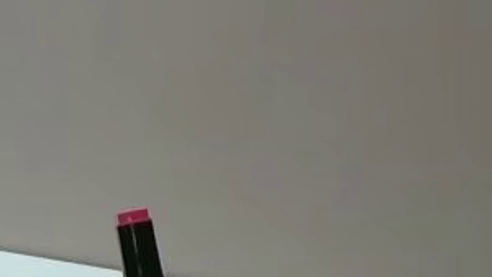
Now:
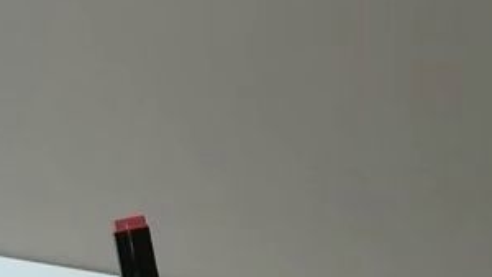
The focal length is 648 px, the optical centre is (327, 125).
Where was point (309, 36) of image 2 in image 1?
[314, 33]
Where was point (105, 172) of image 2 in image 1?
[111, 169]
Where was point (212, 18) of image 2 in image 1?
[217, 15]
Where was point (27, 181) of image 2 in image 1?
[33, 177]
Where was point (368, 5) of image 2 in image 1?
[373, 2]
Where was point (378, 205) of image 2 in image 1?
[383, 202]
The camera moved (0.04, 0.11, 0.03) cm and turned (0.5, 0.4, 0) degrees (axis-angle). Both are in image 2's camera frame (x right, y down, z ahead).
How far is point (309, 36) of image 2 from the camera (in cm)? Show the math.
Match in image 1: (314, 33)
Lens distortion: small
Corrected for the turn = (314, 33) rotated by (-0.5, -0.4, 0) degrees = (309, 39)
Parallax in y = 39 − 36 = 3 px, too small to triangulate
Estimated depth ≈ 38.2 cm
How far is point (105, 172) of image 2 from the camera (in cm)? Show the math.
Match in image 1: (111, 169)
Lens distortion: small
Corrected for the turn = (111, 169) rotated by (-0.5, -0.4, 0) degrees = (106, 175)
Parallax in y = 175 − 172 = 3 px, too small to triangulate
Estimated depth ≈ 45.5 cm
